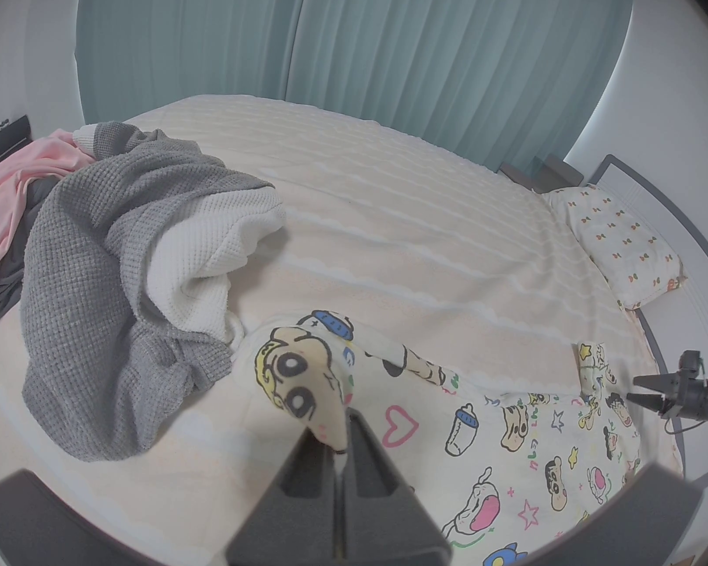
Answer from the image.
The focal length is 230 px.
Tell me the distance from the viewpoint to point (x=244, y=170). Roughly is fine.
Approximately 29cm.
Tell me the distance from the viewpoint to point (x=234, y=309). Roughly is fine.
Approximately 16cm.
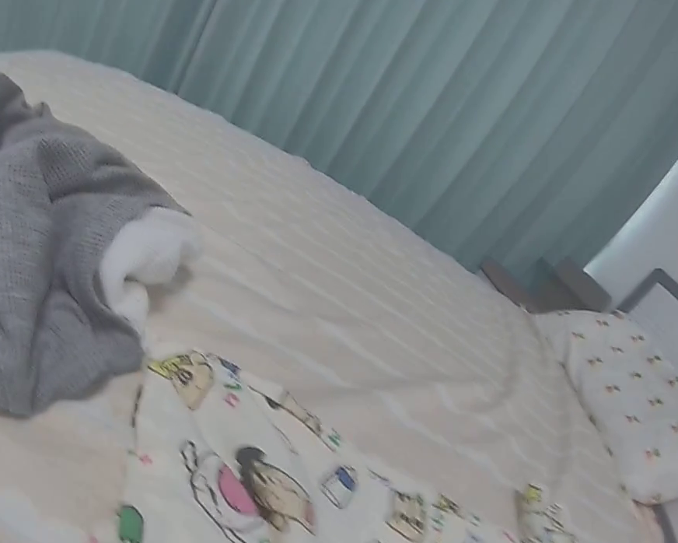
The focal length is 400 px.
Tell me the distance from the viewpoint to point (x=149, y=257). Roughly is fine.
Approximately 23cm.
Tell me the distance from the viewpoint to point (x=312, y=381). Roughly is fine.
Approximately 33cm.
